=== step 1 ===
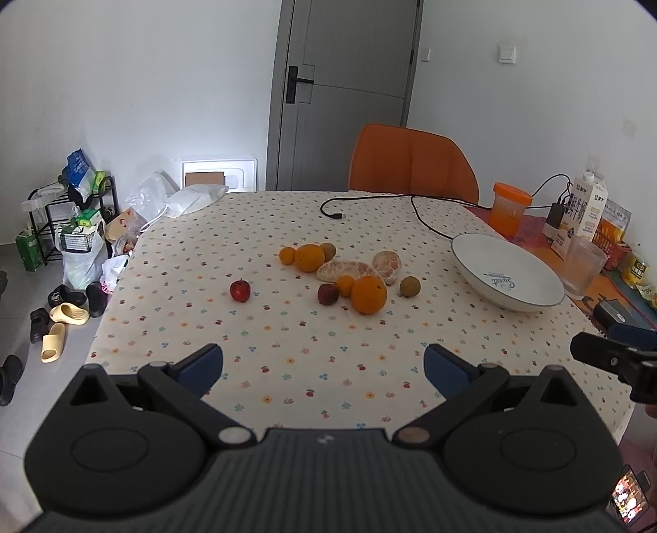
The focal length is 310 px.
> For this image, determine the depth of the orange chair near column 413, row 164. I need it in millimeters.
About 961 millimetres.
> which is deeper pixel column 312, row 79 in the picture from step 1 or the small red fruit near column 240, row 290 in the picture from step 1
Pixel column 312, row 79 in the picture from step 1 is farther.
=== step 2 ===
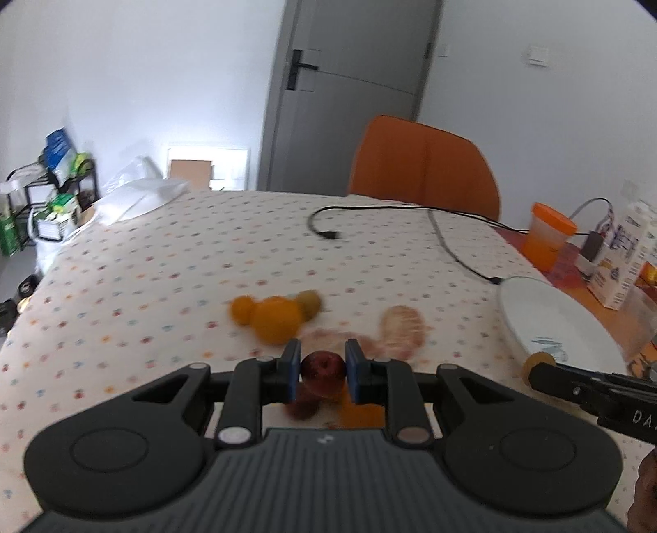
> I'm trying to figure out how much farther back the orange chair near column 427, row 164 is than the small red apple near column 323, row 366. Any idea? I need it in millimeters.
The gap is 663 millimetres.
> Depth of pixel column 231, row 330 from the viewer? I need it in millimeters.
Pixel column 231, row 330 sits about 241 millimetres away.
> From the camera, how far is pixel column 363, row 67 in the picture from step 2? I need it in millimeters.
1411 millimetres, roughly.
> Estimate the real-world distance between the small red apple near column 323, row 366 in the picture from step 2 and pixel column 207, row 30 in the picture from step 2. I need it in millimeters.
That's roughly 1739 millimetres.
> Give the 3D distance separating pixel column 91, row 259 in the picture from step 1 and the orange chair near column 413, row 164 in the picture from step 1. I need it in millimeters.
Straight line: 1639 millimetres.
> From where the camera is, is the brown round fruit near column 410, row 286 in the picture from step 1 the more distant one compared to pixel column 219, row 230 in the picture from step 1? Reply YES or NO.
NO
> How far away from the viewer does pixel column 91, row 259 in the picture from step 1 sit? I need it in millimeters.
Maybe 1309 millimetres.
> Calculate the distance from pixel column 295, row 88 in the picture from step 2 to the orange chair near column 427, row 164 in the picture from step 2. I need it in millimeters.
approx 1027 millimetres
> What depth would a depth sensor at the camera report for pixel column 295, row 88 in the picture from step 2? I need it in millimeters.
Roughly 1411 millimetres.
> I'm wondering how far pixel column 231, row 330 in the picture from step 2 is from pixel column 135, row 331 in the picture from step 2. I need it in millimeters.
Estimated: 84 millimetres.
